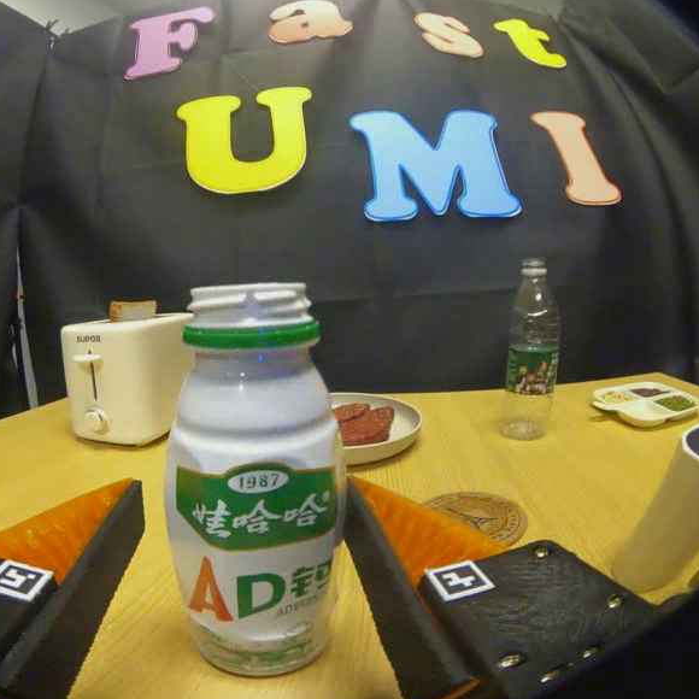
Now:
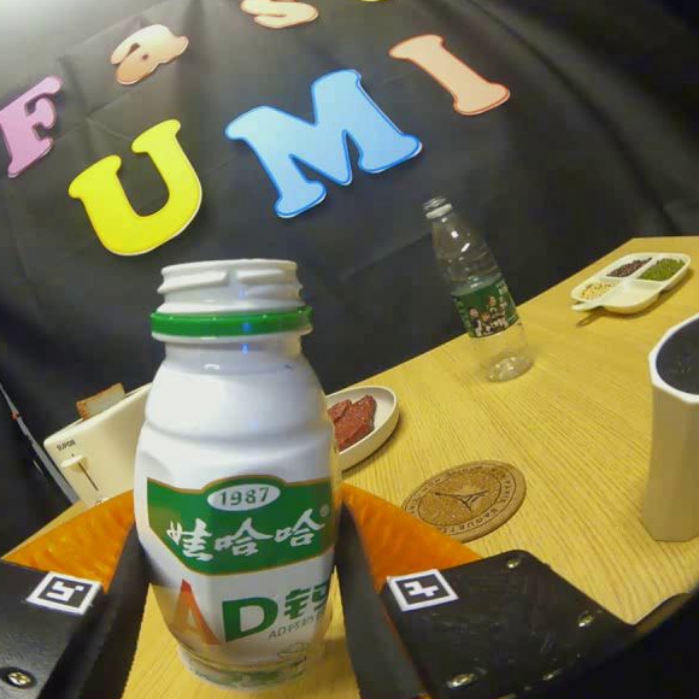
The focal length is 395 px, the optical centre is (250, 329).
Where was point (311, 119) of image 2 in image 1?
[434, 143]
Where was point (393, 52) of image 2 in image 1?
[535, 116]
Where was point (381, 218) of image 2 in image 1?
[455, 258]
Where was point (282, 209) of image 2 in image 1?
[371, 210]
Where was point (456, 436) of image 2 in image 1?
[467, 468]
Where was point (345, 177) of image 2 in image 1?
[440, 207]
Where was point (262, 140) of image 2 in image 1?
[380, 141]
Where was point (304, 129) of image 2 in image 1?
[423, 148]
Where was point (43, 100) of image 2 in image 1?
[190, 25]
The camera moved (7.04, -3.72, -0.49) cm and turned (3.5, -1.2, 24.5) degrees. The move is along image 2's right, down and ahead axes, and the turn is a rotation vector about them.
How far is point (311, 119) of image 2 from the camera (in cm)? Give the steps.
Same point in image 1: (434, 143)
Lens distortion: too large to triangulate
Estimated depth ≈ 73.9 cm
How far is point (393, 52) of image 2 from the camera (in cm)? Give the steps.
Same point in image 1: (535, 116)
Lens distortion: too large to triangulate
Estimated depth ≈ 67.1 cm
